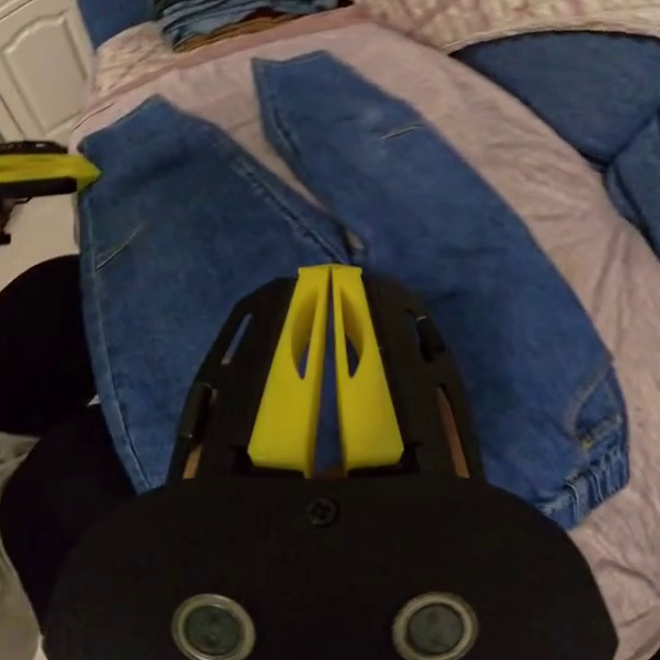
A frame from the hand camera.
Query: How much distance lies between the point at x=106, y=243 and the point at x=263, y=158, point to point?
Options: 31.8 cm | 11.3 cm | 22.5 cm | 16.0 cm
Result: 31.8 cm
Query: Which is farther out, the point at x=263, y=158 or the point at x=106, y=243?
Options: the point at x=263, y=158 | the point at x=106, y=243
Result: the point at x=263, y=158
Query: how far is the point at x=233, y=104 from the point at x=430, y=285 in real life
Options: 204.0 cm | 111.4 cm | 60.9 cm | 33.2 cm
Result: 60.9 cm
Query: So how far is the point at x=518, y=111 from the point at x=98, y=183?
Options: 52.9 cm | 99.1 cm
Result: 99.1 cm
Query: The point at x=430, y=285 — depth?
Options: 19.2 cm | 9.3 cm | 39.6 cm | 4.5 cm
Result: 39.6 cm
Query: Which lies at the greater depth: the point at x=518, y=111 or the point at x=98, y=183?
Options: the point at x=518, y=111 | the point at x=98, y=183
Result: the point at x=518, y=111
